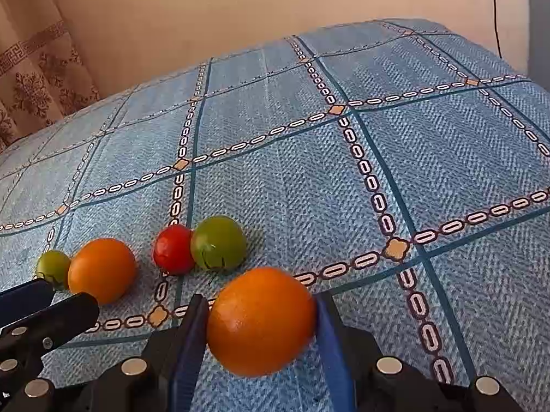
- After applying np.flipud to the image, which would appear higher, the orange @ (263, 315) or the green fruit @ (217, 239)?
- The orange
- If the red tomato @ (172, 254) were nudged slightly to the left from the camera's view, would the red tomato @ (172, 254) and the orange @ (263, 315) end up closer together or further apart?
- Further apart
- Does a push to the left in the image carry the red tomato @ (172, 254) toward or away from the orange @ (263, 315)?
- Away from
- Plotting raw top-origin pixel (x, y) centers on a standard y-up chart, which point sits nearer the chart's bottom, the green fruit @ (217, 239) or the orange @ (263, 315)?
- The green fruit
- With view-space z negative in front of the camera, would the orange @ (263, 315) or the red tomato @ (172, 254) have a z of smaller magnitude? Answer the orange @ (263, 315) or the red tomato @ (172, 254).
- The orange
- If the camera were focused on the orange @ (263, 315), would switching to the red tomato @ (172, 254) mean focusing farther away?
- Yes
